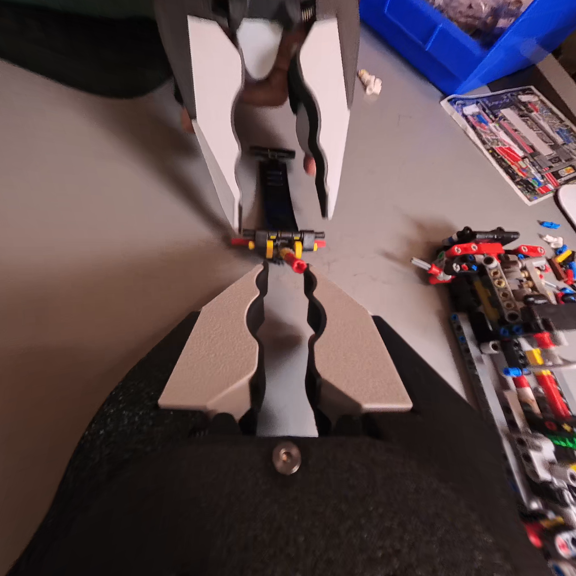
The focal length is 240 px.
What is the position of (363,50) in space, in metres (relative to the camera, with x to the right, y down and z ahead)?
(0.097, -0.305, 0.310)

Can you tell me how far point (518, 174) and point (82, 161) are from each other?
428mm

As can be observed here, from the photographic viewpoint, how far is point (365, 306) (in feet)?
0.594

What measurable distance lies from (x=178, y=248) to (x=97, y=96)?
0.163 m

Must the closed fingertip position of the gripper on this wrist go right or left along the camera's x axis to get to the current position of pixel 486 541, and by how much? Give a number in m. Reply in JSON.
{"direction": "right", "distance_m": 0.032}

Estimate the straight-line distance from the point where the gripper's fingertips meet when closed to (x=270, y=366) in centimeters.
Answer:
6.5

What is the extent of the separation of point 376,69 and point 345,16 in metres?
0.226

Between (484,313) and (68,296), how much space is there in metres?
0.280

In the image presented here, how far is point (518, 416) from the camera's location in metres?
0.157

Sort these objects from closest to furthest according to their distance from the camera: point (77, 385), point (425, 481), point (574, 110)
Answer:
point (425, 481) → point (77, 385) → point (574, 110)

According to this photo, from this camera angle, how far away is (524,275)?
17.7 cm

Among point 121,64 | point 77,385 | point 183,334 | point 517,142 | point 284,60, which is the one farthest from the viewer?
point 517,142

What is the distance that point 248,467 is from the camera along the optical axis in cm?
4.8

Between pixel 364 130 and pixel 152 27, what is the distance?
21.9 cm

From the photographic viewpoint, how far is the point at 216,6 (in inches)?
4.80

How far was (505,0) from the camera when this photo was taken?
267 millimetres

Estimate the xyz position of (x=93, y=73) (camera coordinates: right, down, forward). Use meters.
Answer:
(-0.158, -0.174, 0.197)

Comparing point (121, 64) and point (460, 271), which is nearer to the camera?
point (460, 271)

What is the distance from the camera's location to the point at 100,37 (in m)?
0.203

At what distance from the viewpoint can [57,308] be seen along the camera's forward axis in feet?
0.473

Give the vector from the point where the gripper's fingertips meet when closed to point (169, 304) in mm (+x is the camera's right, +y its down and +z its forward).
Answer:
(-77, 25, 4)

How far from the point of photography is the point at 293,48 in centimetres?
15.2

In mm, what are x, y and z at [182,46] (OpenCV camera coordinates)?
(-51, -117, 117)

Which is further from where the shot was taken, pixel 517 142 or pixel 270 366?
pixel 517 142

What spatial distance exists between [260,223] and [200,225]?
0.149ft

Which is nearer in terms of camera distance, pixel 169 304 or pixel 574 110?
pixel 169 304

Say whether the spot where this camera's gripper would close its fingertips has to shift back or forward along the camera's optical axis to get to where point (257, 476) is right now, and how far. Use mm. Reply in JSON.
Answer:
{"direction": "back", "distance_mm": 106}
